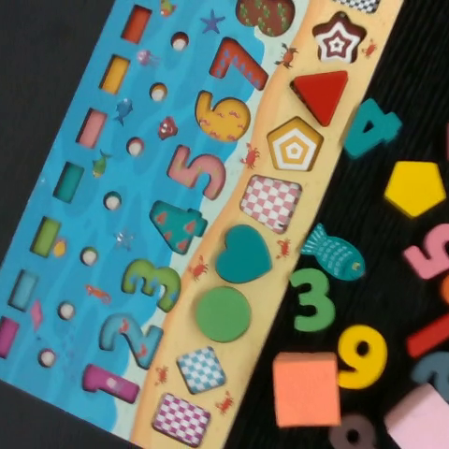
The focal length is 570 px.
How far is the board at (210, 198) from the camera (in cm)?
38.2
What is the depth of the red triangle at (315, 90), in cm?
35.3
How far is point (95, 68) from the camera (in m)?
0.383
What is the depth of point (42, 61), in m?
0.395
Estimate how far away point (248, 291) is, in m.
0.355
